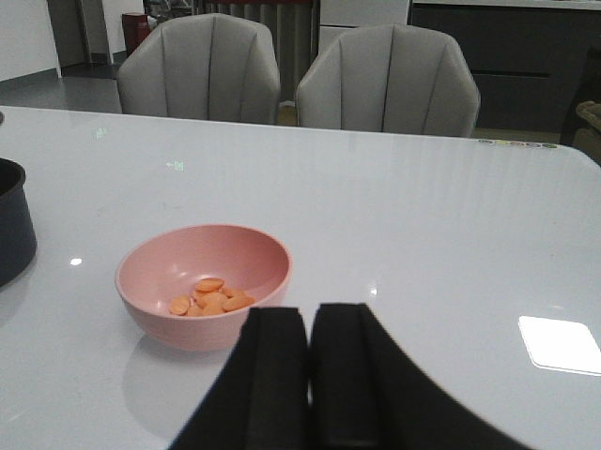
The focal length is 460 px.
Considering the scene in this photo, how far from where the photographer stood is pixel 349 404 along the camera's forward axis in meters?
0.084

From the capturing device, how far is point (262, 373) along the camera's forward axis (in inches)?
3.49

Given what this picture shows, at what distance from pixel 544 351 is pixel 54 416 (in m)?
0.359

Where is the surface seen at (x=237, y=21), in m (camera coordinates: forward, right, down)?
(1.306, -0.189, -0.549)

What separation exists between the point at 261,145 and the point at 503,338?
1.732 feet

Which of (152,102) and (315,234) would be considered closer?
(315,234)

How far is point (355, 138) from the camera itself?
2.760ft

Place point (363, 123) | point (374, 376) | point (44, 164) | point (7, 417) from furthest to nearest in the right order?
point (363, 123) → point (44, 164) → point (7, 417) → point (374, 376)

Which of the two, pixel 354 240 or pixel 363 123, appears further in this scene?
pixel 363 123

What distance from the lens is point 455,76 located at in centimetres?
113.1

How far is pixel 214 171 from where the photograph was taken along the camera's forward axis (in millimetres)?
691

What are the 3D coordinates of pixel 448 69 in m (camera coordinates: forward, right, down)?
(1.147, 0.358, -0.361)

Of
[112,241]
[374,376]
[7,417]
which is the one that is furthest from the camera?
[112,241]

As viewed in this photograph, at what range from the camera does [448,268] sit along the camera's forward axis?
46.8 cm

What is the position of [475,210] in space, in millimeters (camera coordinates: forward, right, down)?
(588, 219, -6)

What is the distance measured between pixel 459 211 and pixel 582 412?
0.303 meters

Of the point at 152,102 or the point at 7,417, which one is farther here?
the point at 152,102

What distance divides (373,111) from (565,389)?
100.1 cm

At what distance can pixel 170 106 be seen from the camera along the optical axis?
132.3cm

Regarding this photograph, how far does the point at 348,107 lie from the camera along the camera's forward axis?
1.237 m

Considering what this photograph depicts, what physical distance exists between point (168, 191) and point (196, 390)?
0.353m

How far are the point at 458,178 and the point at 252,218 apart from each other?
1.062 feet

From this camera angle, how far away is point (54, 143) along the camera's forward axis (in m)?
0.784
